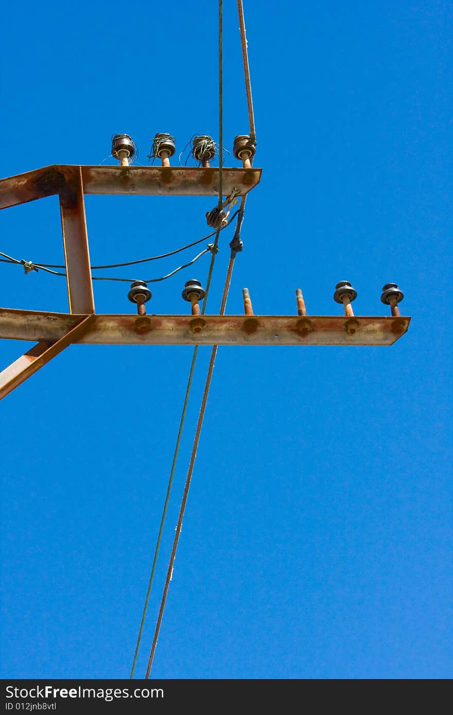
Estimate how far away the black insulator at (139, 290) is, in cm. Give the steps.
Edges: (127, 294), (151, 294)
Real size ~ 16.4 cm
Size in pixels = 151 - 127 = 24 px
Focal length ~ 1040 px
Depth = focal length * real size / size in pixels = 1040 * 16.4 / 24 = 710.7 cm
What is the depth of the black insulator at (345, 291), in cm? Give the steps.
Edges: (333, 294), (357, 294)
Real size ~ 16.6 cm
Size in pixels = 357 - 333 = 24 px
Depth = focal length * real size / size in pixels = 1040 * 16.6 / 24 = 719.3 cm
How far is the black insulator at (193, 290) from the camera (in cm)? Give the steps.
Edges: (182, 292), (204, 292)
Real size ~ 15.8 cm
Size in pixels = 204 - 182 = 22 px
Depth = focal length * real size / size in pixels = 1040 * 15.8 / 22 = 746.9 cm
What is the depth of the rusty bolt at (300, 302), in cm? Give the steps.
Edges: (298, 288), (302, 316)
Real size ~ 19.3 cm
Size in pixels = sqrt((302 - 298)**2 + (316 - 288)**2) = 28 px
Depth = focal length * real size / size in pixels = 1040 * 19.3 / 28 = 716.9 cm
